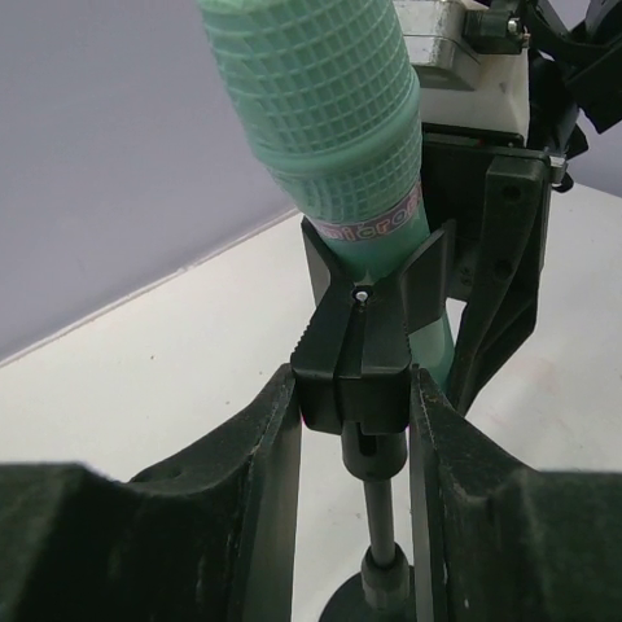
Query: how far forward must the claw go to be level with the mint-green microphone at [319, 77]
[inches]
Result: To be level with the mint-green microphone at [319, 77], the gripper must still advance 1.1 in.
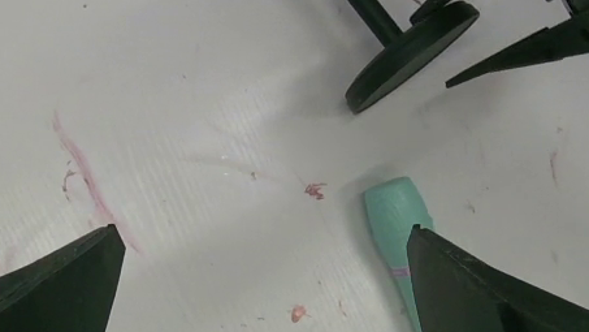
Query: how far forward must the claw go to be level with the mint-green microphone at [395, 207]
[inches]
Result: To be level with the mint-green microphone at [395, 207], the gripper must still advance 5.4 in.
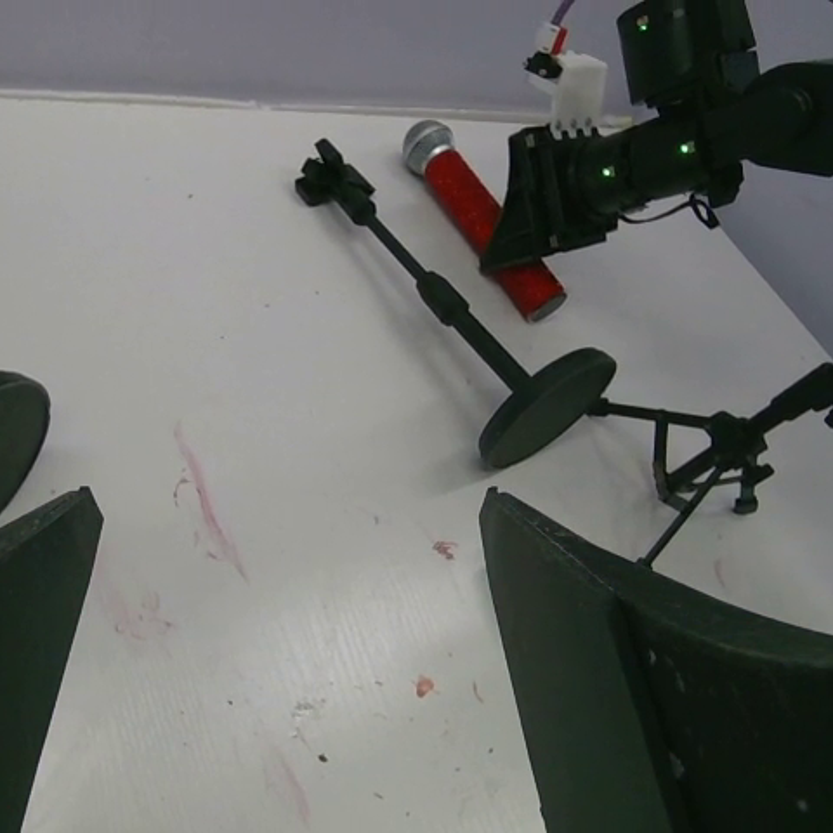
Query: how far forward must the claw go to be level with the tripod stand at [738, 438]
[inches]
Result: To be level with the tripod stand at [738, 438], the gripper must still advance 8.0 in.
